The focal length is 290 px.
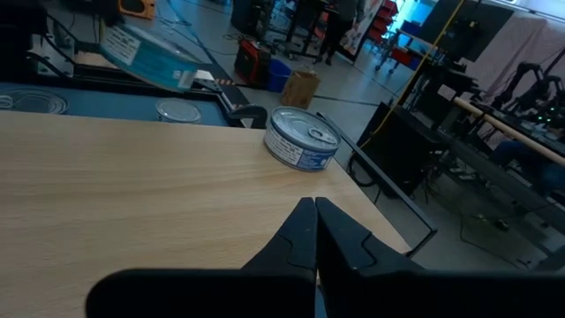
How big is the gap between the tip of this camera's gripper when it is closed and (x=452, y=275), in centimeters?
7.5

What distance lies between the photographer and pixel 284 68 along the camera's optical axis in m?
3.083

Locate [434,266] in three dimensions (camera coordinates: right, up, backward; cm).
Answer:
(93.5, -66.0, -178.2)

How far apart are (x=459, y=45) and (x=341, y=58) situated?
3166mm

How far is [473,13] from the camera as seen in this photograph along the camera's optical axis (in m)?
2.223

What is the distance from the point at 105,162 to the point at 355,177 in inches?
85.76

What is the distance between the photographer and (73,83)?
0.522m

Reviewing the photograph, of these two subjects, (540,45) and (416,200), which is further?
(540,45)

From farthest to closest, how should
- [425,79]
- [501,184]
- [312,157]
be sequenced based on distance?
[425,79] > [501,184] > [312,157]

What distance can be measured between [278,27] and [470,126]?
10.792ft

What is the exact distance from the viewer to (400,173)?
7.316ft

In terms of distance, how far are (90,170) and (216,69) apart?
295.0 cm

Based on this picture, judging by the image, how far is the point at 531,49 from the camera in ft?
10.767

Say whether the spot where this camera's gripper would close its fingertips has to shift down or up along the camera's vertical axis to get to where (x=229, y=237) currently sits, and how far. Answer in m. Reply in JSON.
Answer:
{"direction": "down", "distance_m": 0.038}

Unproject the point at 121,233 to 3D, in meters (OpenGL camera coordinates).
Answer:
(-0.103, -0.046, -0.181)

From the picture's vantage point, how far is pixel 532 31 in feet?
10.801

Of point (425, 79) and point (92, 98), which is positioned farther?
point (425, 79)

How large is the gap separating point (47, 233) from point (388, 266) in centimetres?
19.0

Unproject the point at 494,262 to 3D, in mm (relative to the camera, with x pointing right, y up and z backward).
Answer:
(1500, -732, -2037)

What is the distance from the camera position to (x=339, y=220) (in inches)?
3.30

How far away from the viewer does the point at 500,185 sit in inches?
79.84

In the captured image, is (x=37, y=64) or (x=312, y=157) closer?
(x=312, y=157)

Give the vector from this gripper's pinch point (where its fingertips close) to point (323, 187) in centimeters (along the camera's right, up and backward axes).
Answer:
(3.0, -1.0, -19.3)

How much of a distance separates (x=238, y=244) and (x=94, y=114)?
1.429ft

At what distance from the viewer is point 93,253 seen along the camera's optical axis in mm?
165

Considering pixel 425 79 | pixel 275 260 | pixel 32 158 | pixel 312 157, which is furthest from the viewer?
pixel 425 79

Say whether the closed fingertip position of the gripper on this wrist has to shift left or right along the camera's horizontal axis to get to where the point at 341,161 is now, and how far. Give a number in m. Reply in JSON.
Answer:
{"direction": "right", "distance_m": 0.465}
